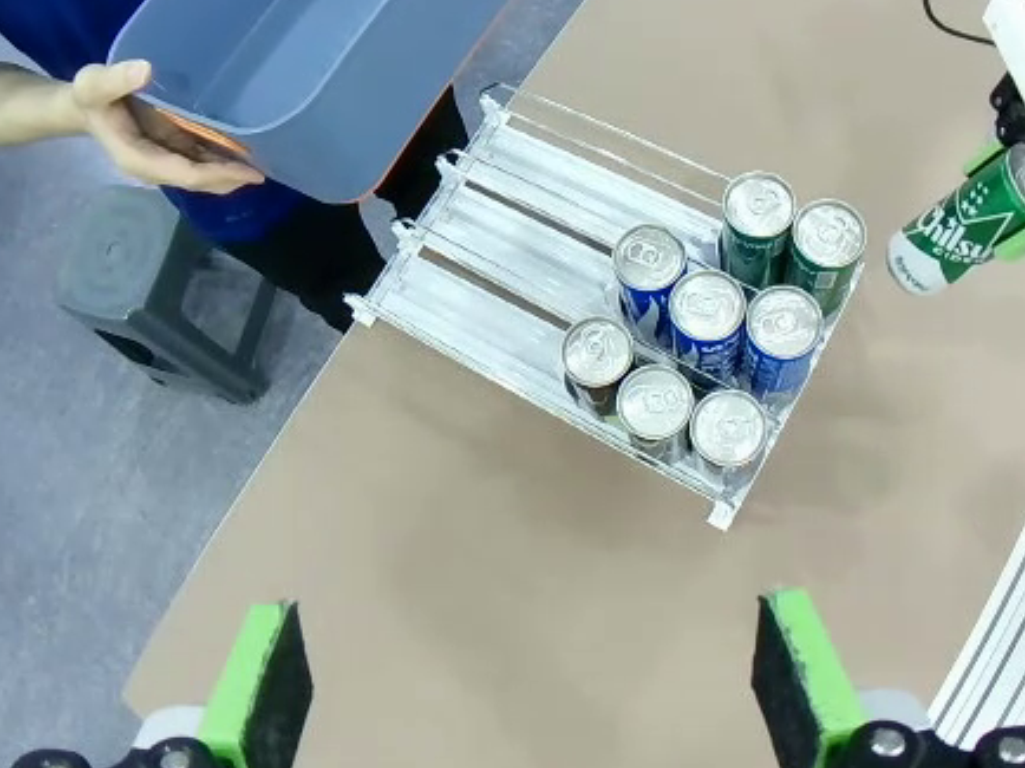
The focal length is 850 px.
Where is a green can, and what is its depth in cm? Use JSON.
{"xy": [825, 251], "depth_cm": 55.7}
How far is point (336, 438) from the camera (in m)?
0.740
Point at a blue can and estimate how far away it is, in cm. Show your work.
Position in the image: (704, 298)
Endpoints: (671, 328), (742, 328)
Span in the image = 742 − 671 = 71 px
Physical span ≈ 4.7 cm
Depth = focal length × physical span / span in the image = 850 × 4.7 / 71 = 56.3 cm
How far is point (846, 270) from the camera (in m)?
0.559
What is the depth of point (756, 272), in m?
0.621
